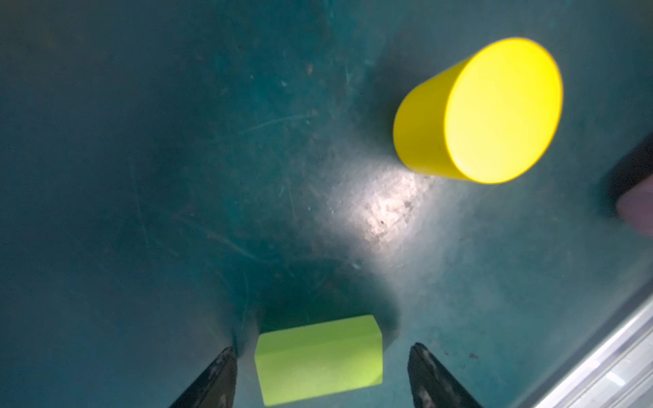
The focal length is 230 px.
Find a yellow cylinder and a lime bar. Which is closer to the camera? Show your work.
Yellow cylinder: at (477, 121), depth: about 5.4 cm
Lime bar: at (323, 359), depth: about 8.9 cm
Compare the depths: 5.4 < 8.9
Answer: yellow cylinder
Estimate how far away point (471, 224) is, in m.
0.10
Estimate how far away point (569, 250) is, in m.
0.10
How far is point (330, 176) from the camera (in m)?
0.08
